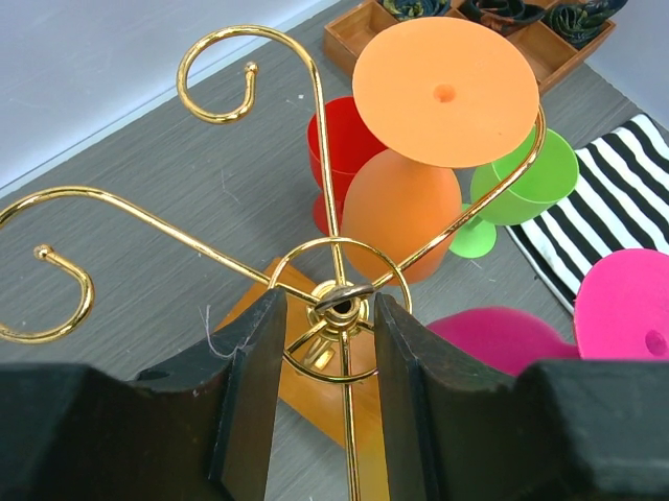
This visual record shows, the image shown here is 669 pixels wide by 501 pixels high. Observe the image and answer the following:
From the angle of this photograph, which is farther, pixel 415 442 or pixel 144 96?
pixel 144 96

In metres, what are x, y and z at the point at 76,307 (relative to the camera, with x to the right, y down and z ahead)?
(-0.292, 0.062, 0.460)

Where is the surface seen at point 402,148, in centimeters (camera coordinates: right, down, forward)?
(2.7, -4.0, 15.9)

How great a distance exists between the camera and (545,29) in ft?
1.908

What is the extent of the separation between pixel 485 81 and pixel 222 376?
15.6 centimetres

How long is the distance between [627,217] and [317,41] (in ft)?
1.630

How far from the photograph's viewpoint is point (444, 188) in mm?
228

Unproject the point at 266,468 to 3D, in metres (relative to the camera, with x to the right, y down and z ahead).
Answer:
(-0.019, 0.060, 0.112)

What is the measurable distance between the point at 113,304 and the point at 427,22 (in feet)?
1.436

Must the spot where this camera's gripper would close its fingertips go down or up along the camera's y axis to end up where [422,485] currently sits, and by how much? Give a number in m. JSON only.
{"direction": "down", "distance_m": 0.026}

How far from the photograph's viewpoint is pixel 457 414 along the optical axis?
0.052 meters

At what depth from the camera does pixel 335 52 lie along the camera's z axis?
576 mm

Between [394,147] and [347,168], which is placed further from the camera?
[347,168]

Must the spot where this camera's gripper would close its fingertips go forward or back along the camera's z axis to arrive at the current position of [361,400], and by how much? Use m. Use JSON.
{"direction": "forward", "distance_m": 0.278}

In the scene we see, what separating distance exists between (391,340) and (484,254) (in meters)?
0.449

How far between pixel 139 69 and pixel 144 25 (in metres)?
0.059

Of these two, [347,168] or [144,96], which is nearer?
[347,168]

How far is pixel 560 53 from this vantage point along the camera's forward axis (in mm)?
584

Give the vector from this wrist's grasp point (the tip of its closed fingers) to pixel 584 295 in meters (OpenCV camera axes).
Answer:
(0.096, -0.001, 0.002)

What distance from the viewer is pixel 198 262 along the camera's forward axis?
48.4 centimetres

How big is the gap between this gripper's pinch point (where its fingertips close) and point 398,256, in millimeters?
100

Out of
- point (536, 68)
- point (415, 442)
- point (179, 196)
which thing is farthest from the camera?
point (536, 68)

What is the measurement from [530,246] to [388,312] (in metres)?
0.459

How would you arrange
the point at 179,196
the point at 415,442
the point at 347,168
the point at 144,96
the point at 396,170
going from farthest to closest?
the point at 144,96 > the point at 179,196 > the point at 347,168 > the point at 396,170 > the point at 415,442

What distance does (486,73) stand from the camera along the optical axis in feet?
0.553

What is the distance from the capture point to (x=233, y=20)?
56.1cm

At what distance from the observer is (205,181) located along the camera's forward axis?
520mm
